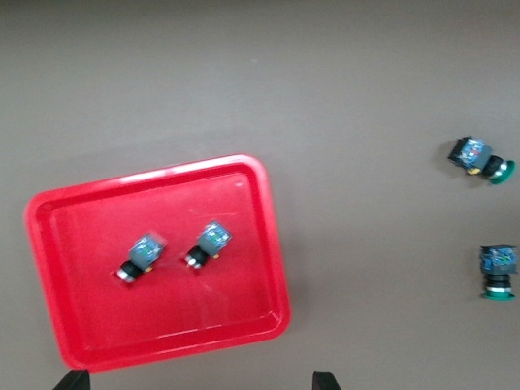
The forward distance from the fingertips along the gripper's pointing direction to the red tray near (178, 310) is 39cm.
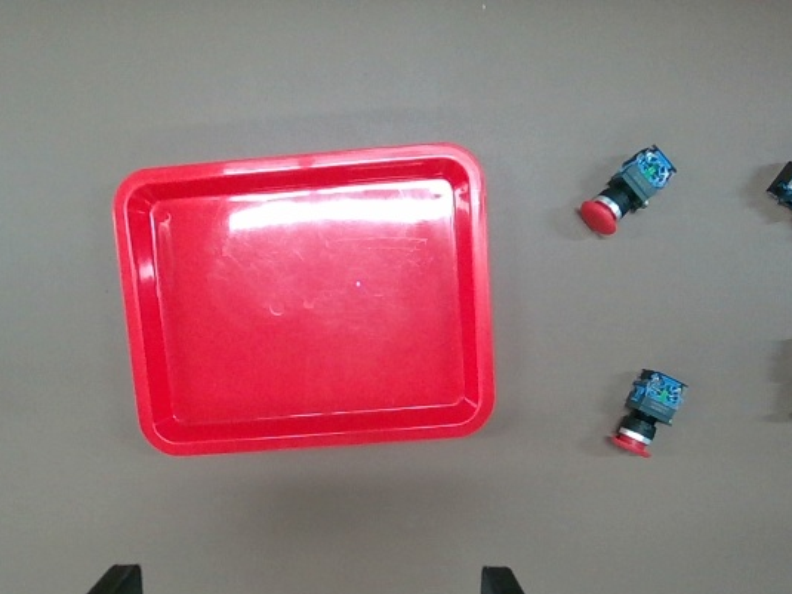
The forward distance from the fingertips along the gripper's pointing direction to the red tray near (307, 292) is 39cm.
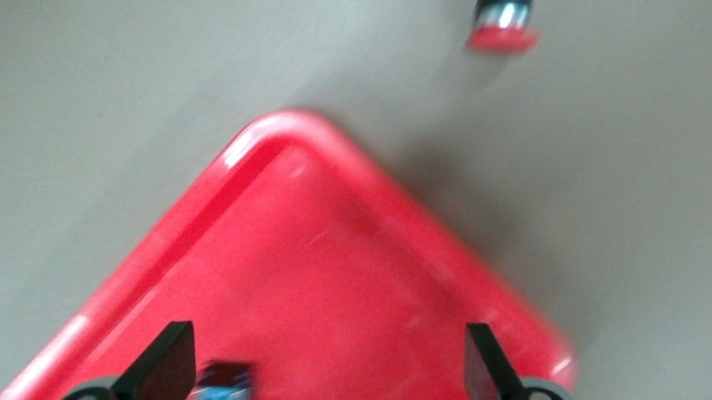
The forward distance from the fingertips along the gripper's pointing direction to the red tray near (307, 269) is 13cm.
